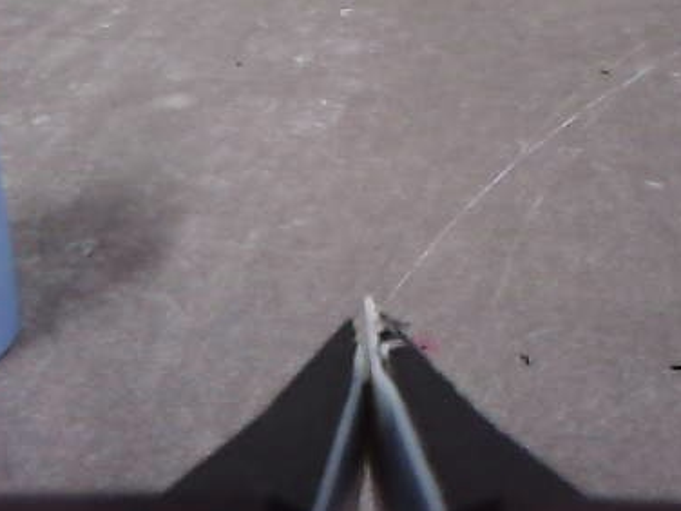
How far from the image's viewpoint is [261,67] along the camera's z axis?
49.6 centimetres

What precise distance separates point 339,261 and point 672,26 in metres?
0.317

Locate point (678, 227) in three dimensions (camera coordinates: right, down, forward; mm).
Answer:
(146, -12, 350)

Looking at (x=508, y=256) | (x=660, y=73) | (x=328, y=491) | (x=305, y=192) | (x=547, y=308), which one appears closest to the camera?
(x=328, y=491)

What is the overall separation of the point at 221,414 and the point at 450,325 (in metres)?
0.090

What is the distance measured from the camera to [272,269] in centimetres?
34.2

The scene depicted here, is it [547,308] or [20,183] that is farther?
[20,183]

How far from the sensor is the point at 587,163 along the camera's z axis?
39.3 centimetres

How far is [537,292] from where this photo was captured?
32.3 centimetres

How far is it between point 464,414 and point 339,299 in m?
0.228

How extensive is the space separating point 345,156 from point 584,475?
0.678 feet

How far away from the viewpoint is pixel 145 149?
0.423 m

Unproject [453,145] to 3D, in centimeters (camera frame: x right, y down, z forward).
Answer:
(5.8, -5.6, 41.4)

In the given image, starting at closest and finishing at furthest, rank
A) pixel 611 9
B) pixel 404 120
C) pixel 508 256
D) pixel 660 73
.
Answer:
pixel 508 256, pixel 404 120, pixel 660 73, pixel 611 9

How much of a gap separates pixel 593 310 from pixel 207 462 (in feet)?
0.823

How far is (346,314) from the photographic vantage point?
0.319 m

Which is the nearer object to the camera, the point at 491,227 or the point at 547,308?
the point at 547,308

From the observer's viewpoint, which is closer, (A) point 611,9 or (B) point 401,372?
(B) point 401,372

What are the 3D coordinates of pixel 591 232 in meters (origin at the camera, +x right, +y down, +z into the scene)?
(0.108, -0.010, 0.350)

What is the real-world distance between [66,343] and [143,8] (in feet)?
1.122

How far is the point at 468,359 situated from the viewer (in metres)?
0.297

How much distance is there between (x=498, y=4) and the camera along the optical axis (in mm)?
562

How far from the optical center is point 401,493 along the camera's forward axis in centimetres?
10.0
